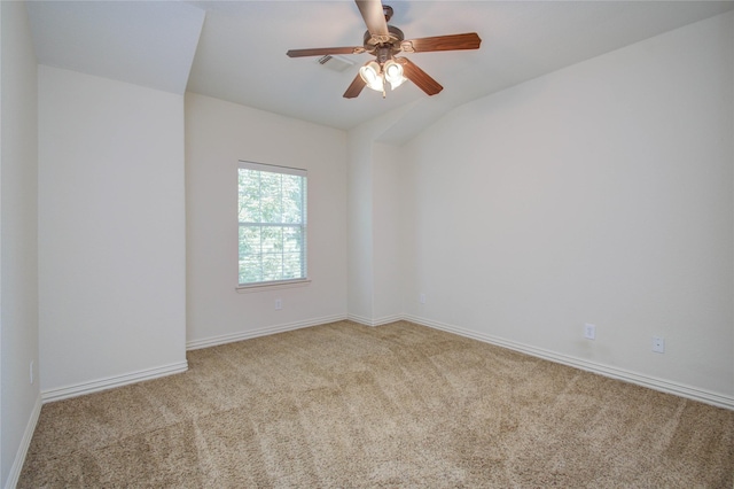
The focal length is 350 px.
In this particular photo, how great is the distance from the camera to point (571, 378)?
276 centimetres

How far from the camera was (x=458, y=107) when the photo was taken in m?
3.92

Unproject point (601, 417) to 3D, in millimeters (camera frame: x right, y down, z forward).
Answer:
(1441, 1060, 2180)

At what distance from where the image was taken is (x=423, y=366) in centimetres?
303

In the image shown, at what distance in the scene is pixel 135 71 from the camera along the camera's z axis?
103 inches

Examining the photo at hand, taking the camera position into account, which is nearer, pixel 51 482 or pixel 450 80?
pixel 51 482

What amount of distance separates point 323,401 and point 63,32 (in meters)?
2.90

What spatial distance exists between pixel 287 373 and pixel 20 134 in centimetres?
229

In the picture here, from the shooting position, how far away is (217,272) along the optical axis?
12.2 ft

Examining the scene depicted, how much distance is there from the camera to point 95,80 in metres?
2.60

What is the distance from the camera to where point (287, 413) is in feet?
7.39

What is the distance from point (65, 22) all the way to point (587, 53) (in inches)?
143

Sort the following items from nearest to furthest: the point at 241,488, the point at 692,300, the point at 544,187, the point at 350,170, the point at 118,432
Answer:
the point at 241,488
the point at 118,432
the point at 692,300
the point at 544,187
the point at 350,170

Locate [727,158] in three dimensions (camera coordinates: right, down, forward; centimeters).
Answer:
(232, -55, 229)

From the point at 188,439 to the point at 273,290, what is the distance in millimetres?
2224

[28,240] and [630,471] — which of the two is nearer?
[630,471]

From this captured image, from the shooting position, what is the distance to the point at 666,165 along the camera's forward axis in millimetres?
2520

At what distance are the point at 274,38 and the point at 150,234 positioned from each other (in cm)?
179

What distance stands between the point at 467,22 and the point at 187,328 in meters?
3.57

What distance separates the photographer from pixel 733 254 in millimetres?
2264

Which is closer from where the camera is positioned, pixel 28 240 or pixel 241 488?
pixel 241 488

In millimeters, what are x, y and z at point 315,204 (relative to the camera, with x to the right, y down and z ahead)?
(-642, -498, 4465)

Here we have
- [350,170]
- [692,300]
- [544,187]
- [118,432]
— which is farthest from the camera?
[350,170]
